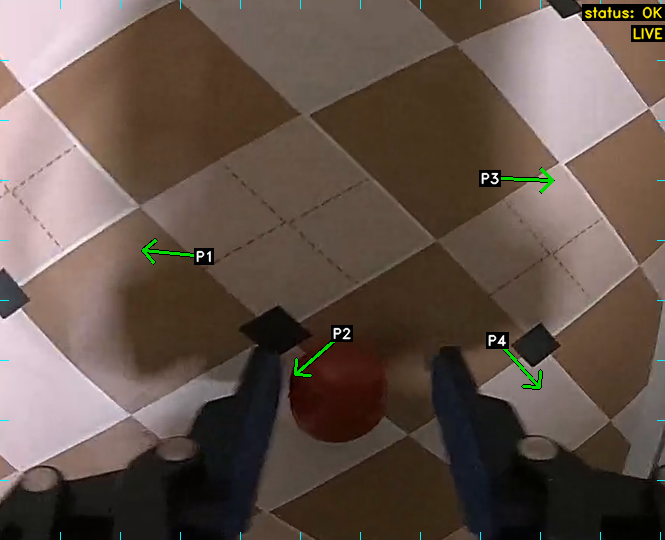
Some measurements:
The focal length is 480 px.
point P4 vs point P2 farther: point P4
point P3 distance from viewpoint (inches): 5.4
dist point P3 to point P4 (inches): 2.7
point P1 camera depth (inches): 4.8
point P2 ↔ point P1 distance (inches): 2.1
